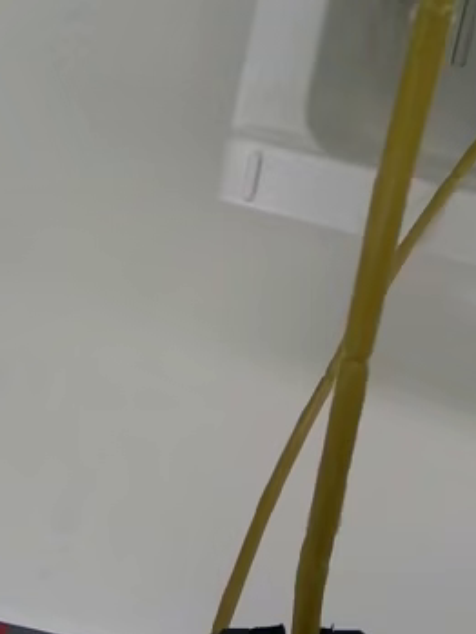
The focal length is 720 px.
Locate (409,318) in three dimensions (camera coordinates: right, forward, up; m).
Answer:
(0.068, 0.277, -0.001)

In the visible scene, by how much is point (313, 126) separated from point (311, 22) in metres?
0.023

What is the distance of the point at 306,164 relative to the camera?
157 millimetres

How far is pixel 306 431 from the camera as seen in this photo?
0.285m

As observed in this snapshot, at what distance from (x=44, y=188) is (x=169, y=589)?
0.596 ft

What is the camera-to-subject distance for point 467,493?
0.933 feet

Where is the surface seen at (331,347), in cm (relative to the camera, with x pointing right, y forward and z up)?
(3.8, 28.6, -1.2)

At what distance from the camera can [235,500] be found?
0.306 meters

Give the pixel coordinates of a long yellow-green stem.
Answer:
[398,204]

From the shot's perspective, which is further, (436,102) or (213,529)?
(213,529)

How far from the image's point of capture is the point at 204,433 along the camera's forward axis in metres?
0.303

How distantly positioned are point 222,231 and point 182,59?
0.069 metres

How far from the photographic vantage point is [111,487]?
0.317m

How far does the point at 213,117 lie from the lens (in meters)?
0.279

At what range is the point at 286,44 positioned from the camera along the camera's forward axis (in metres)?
0.159

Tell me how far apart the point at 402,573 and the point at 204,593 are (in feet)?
0.285

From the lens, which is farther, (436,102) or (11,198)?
(11,198)
